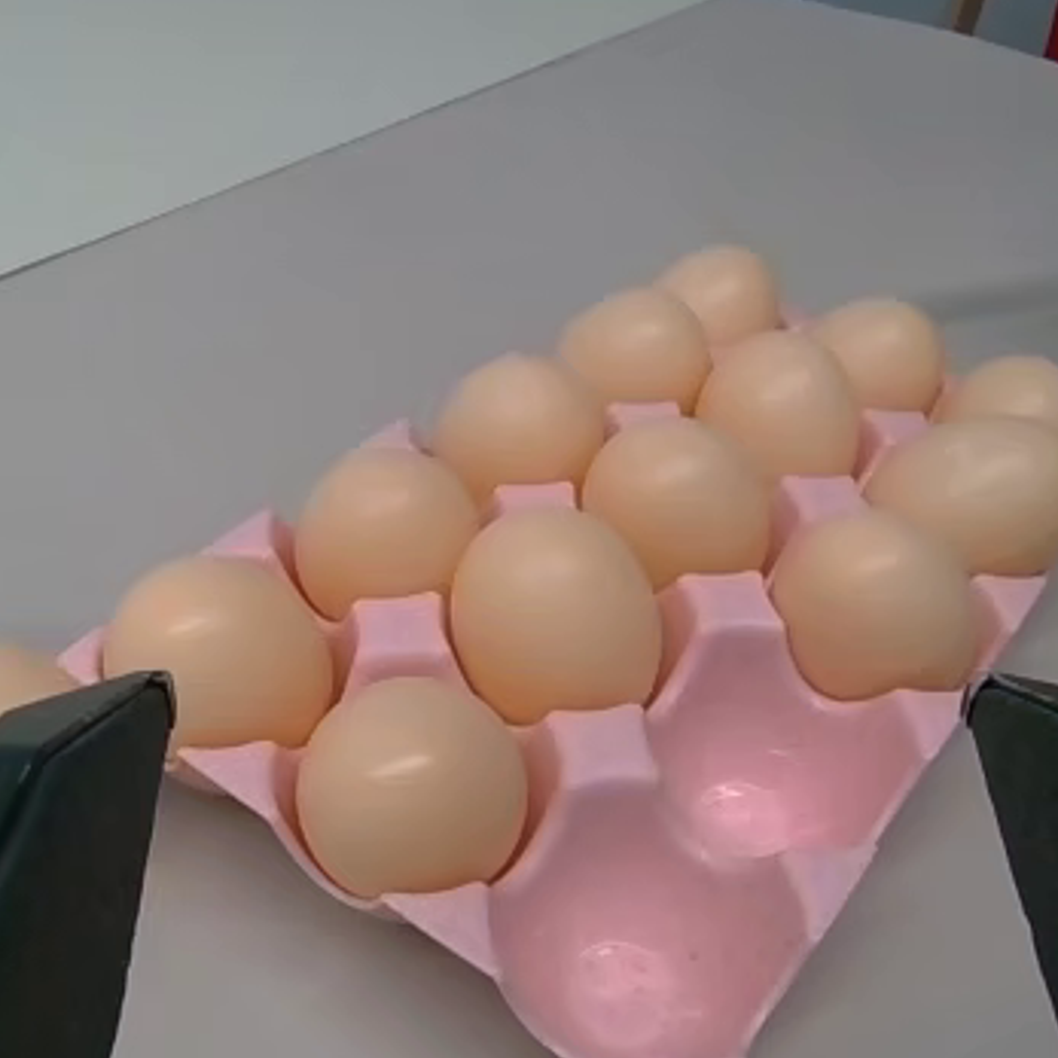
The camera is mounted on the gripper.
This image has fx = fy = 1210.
(1) Could you tell me how far apart the egg at column 413, row 772 and the pink carton at column 705, row 827 really are? Report lengths in inches.
Solution: Estimated: 2.7 inches.
(2) What width must the gripper clear to close on the egg at column 413, row 772? Report lengths in inches.
Solution: 1.4 inches wide.
(3) From where this photo was taken, how far away is the pink carton at column 705, row 827? Report lengths in inches.
Solution: The camera is 8.9 inches from the pink carton at column 705, row 827.
